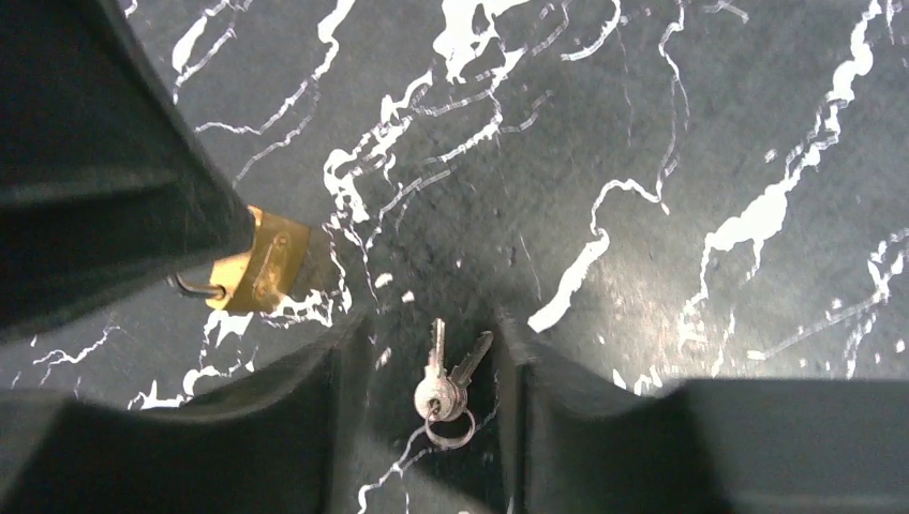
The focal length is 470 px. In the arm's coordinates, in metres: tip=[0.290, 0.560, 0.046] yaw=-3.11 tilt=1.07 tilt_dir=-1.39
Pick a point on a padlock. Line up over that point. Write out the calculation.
Padlock: at (257, 262)
Going straight down, the gripper lands at: (447, 319)
Error right in the picture: about -0.061 m
Error up in the picture: about 0.019 m
Picture right, in the arm's axes = (cos(yaw), sin(yaw)) = (cos(-3.11), sin(-3.11)) = (-1.000, -0.032)
Picture up, in the arm's axes = (-sin(yaw), cos(yaw)) = (0.032, -1.000)
Move = error right * picture right + error up * picture up = -0.061 * (-1.000, -0.032) + 0.019 * (0.032, -1.000) = (0.062, -0.017) m
Target = tip + move = (0.290, 0.560) + (0.062, -0.017) = (0.352, 0.543) m
Length of the move = sqrt(0.062^2 + (-0.017)^2) = 0.064 m
Lined up to begin with (within 0.02 m)? 0.064 >= 0.02, so no
